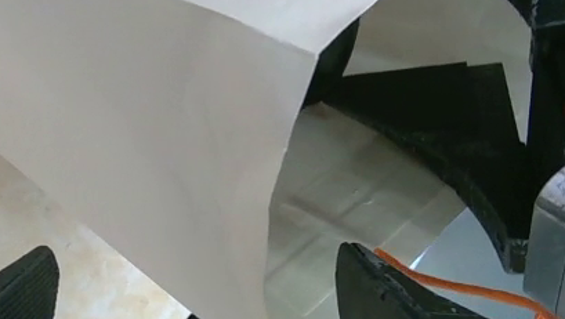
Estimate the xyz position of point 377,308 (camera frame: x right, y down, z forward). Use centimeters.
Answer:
(1.8, 2.8, 11.6)

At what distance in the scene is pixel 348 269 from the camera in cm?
13.9

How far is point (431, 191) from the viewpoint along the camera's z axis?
0.807 ft

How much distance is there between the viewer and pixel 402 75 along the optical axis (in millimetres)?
276

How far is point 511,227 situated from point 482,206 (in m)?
0.016

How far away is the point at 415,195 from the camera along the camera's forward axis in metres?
0.244

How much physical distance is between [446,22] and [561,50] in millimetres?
82

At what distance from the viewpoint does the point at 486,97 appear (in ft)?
0.846

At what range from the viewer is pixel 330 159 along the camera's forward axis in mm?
256

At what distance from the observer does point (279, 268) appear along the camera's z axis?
8.52 inches

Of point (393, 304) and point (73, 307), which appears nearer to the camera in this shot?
point (393, 304)

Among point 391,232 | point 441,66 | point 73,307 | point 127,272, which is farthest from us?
point 127,272

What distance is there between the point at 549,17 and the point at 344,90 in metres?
0.127

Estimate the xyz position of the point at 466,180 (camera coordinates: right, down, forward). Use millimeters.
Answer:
(66, 8, 229)

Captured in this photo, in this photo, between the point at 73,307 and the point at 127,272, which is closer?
the point at 73,307

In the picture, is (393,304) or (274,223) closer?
(393,304)

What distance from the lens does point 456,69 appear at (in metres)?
0.274

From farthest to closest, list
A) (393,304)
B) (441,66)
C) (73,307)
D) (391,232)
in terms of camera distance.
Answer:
(73,307), (441,66), (391,232), (393,304)

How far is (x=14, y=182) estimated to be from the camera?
33.6 cm

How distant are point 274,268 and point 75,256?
0.186 metres

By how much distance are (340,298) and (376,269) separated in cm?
2.2

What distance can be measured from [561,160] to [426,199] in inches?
2.39

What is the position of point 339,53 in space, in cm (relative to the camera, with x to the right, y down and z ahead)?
(2.4, -4.8, 27.9)
